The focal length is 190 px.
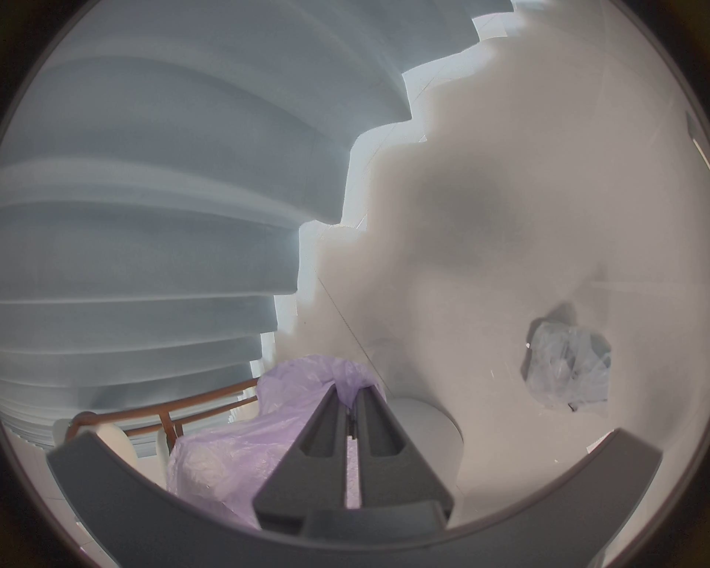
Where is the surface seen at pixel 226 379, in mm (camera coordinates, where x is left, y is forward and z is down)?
(499, 620, 375)

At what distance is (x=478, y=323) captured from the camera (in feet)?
0.72

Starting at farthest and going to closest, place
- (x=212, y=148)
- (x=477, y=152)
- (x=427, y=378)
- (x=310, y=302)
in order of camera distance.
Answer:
1. (x=310, y=302)
2. (x=427, y=378)
3. (x=477, y=152)
4. (x=212, y=148)

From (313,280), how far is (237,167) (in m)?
0.28

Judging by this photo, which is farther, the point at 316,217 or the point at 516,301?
the point at 316,217

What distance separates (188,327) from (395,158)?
54.6 cm

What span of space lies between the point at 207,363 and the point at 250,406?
0.58 metres

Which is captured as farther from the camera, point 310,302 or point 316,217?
point 310,302

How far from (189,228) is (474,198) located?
43.3 centimetres

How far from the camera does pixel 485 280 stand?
0.701 feet

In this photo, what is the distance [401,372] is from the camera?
0.983ft

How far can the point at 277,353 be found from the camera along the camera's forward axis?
1.867 feet

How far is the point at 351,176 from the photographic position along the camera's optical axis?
1.194 ft

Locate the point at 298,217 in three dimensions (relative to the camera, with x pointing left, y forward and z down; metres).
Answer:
(0.093, 0.311, -0.115)

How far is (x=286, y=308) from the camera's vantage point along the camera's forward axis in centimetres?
51.6

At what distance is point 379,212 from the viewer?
1.051 ft

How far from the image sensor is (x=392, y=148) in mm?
297

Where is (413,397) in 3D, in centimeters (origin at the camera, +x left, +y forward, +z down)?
(-10.0, 28.2, 18.8)

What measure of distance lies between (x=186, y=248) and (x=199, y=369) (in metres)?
0.43

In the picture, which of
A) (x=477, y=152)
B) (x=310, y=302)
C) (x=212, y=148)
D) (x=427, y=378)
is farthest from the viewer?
(x=310, y=302)

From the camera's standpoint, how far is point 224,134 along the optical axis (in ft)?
0.55

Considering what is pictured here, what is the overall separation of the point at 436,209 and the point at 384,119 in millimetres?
175

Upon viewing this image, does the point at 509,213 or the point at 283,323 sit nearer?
the point at 509,213
